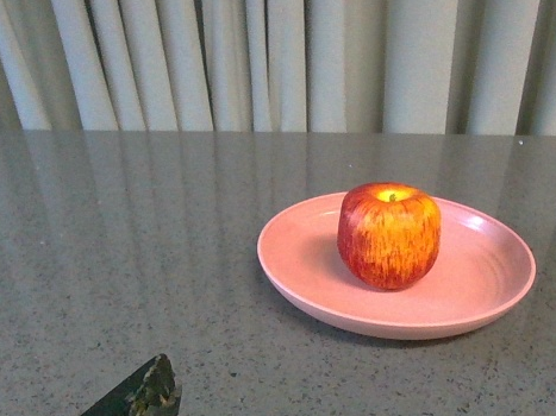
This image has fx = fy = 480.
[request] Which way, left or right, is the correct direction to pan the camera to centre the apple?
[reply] right
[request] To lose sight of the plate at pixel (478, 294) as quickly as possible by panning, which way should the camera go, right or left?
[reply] left
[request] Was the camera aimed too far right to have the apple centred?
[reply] no
